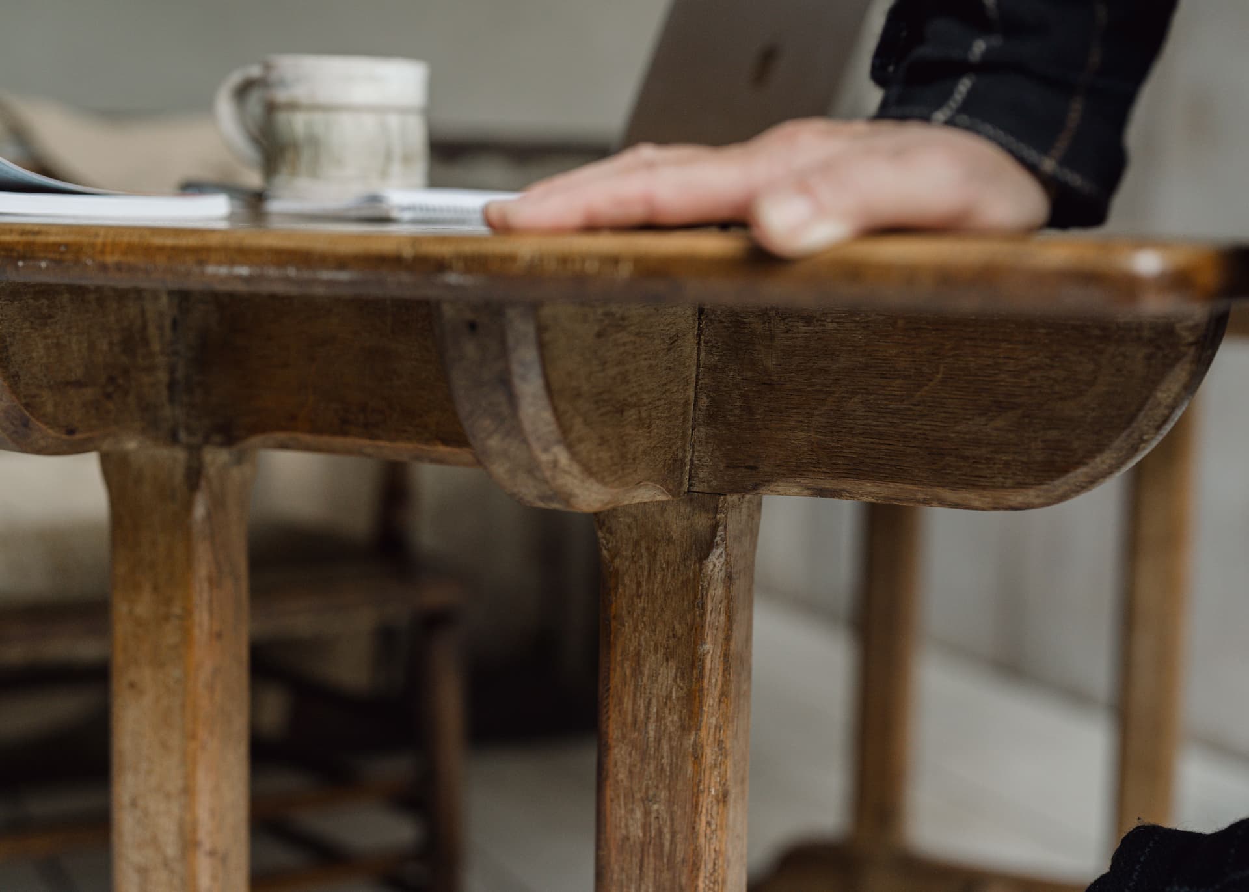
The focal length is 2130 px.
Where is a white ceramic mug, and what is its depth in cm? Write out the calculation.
Location: (328, 125)
Opposite edges: (216, 112), (426, 133)
Apparent size = √((426 − 216)² + (133 − 112)²) = 211 px
Physical size ≈ 11.5 cm
Depth = focal length × physical size / apparent size = 2130 × 11.5 / 211 = 116.1 cm
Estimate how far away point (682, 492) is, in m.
0.922
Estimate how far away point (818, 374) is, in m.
0.881
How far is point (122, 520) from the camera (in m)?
1.087
